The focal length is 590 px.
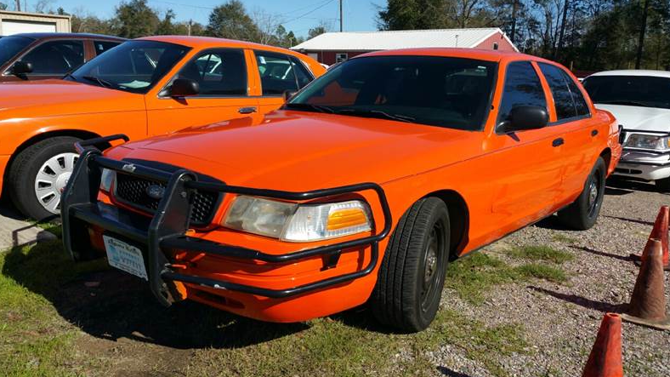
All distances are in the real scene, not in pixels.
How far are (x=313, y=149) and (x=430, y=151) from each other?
2.23 feet

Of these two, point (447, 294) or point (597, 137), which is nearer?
point (447, 294)

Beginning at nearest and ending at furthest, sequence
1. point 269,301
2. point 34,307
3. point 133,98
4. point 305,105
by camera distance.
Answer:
point 269,301
point 34,307
point 305,105
point 133,98

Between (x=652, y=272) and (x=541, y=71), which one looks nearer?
(x=652, y=272)

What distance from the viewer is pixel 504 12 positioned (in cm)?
6795

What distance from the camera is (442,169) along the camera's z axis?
3328 millimetres

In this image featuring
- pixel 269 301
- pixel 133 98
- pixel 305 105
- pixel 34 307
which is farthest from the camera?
pixel 133 98

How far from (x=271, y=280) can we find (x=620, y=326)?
157 centimetres

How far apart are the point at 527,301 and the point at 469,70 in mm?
1676

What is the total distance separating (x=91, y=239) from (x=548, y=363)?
2.61 m

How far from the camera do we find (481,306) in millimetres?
3892

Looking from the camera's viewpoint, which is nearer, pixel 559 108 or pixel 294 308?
pixel 294 308

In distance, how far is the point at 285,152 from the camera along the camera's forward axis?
3.08m

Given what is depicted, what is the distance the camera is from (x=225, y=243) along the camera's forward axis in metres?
2.66

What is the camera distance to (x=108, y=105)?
5.15 meters

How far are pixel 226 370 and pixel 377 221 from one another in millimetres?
1074

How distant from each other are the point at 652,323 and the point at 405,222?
1.87 meters

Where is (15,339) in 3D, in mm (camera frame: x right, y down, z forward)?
(-1710, 810, 3148)

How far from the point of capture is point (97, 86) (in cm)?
559

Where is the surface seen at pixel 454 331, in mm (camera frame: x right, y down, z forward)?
(712, 851, 3501)

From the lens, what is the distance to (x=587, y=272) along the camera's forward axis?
474 cm

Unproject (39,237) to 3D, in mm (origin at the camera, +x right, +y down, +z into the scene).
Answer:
(-2281, 381, 4539)

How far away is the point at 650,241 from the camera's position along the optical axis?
3.80 meters
